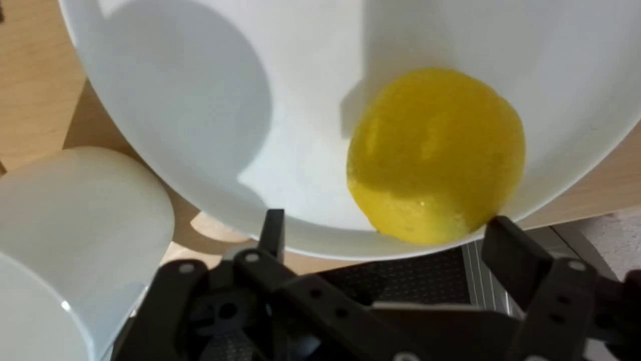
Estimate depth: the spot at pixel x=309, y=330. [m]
0.084 m.
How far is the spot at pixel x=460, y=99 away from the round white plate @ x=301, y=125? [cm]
7.9 cm.
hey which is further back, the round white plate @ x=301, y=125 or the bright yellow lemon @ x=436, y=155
The round white plate.
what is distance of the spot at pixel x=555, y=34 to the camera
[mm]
163 mm.
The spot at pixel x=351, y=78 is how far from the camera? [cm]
17.7 cm.
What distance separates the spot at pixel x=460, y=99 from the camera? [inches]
5.6 in.
